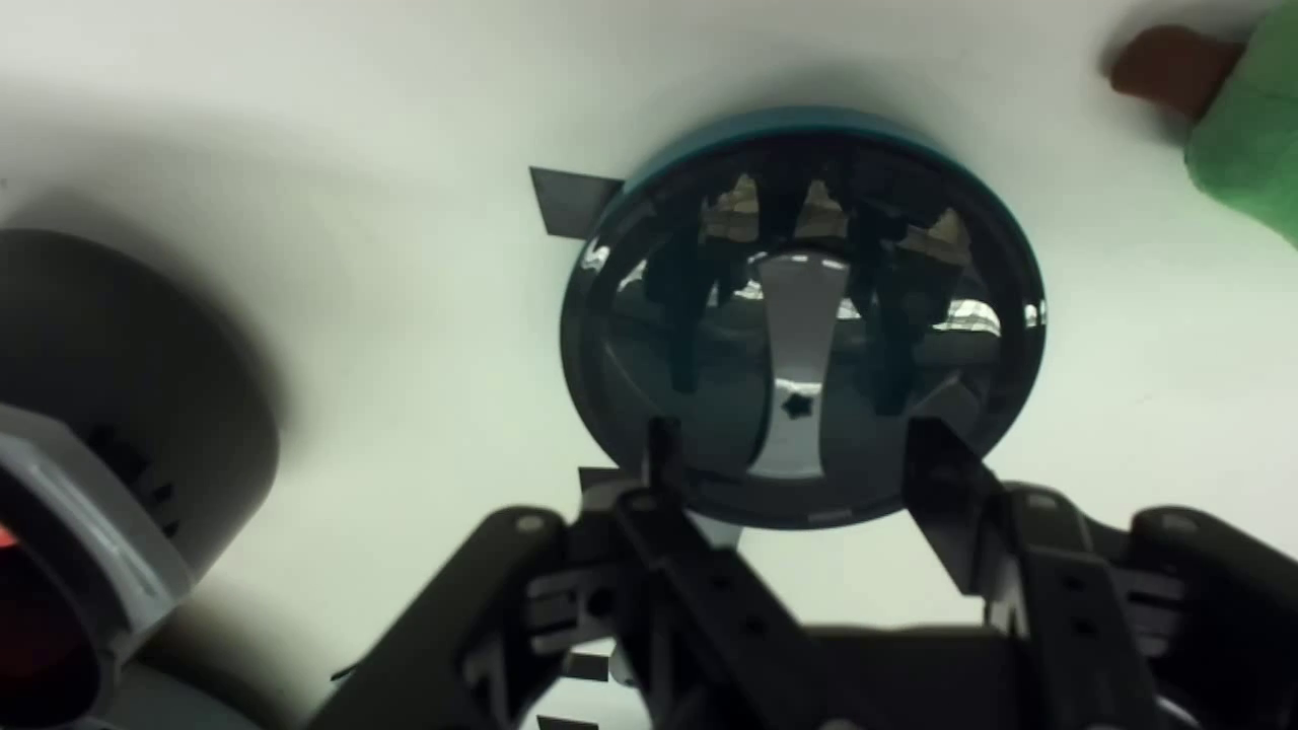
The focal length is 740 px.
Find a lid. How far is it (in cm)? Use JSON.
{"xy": [711, 345], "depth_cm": 17.7}
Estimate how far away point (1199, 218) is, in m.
0.179
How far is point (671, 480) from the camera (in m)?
0.135
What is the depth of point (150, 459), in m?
0.173
